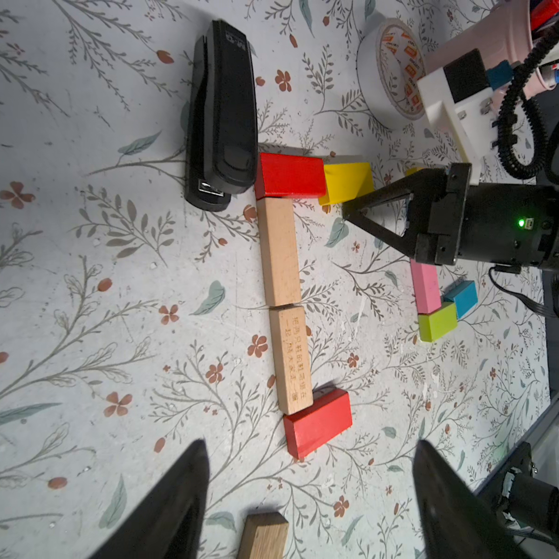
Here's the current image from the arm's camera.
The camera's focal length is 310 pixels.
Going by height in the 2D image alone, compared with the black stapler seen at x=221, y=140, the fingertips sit lower.
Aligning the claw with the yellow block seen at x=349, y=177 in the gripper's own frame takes 35 mm to the right and 38 mm up.
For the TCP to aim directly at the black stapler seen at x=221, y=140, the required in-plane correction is 48 mm to the left and 74 mm up.
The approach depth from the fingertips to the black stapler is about 125 mm.
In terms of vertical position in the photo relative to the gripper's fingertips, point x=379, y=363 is further up.
